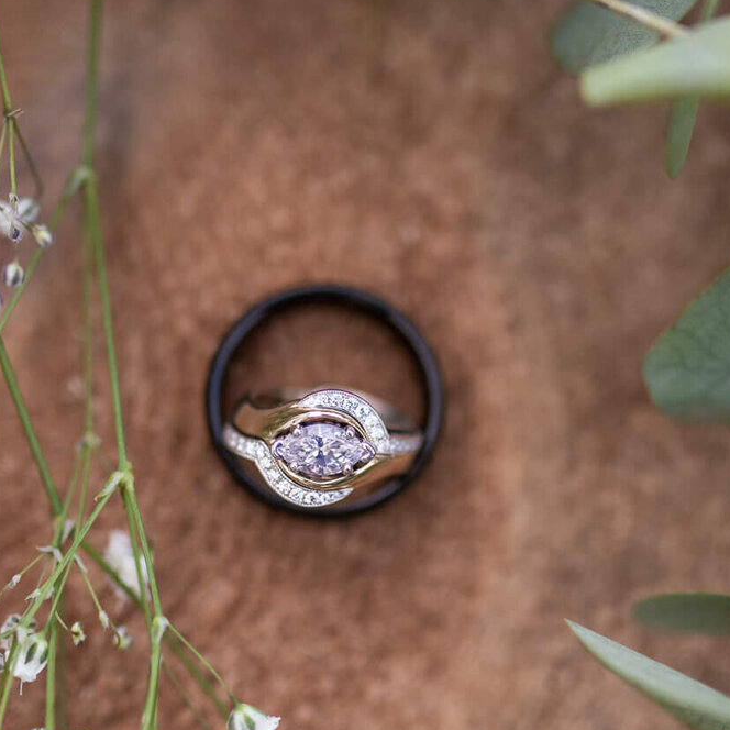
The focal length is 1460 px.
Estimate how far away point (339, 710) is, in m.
0.159
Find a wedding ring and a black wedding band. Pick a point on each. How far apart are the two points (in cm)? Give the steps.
Wedding ring: at (323, 421), depth ≈ 14.9 cm
Black wedding band: at (352, 303), depth ≈ 16.1 cm
Gap across the image ≈ 1.3 cm
Depth gap = 16.1 − 14.9 = 1.2 cm
Distance = √(gap across the image² + depth gap²) = √(1.3² + 1.2²) = 1.8 cm
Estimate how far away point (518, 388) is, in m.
0.164
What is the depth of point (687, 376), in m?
0.138
